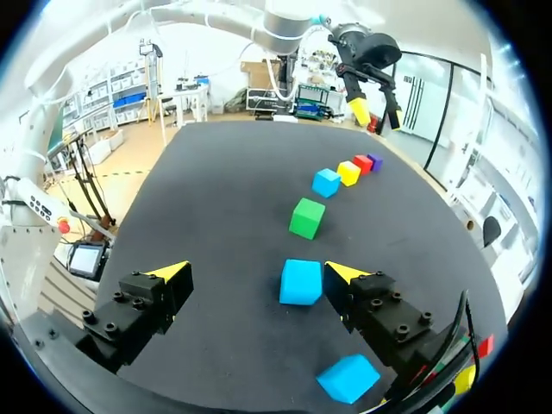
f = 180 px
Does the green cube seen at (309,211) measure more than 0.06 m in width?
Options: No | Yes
No
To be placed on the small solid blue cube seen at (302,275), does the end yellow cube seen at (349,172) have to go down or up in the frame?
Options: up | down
down
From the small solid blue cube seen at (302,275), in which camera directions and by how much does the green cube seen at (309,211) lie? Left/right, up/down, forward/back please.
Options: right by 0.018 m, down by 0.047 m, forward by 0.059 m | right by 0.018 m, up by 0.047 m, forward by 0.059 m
right by 0.018 m, up by 0.047 m, forward by 0.059 m
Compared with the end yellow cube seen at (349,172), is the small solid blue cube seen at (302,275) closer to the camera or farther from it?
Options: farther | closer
closer
